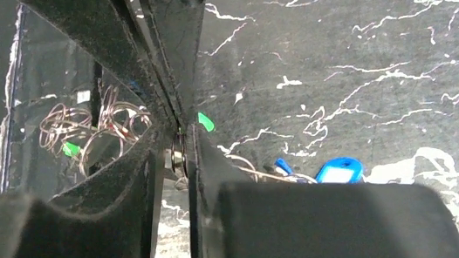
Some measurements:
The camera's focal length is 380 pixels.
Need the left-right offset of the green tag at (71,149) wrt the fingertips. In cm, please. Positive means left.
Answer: 7.6
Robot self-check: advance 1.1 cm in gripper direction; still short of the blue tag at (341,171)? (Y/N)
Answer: Y.
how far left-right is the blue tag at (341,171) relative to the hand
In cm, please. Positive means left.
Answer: -9.7
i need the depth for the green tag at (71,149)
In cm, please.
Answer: 26.2
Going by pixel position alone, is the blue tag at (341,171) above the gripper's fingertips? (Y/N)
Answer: N.
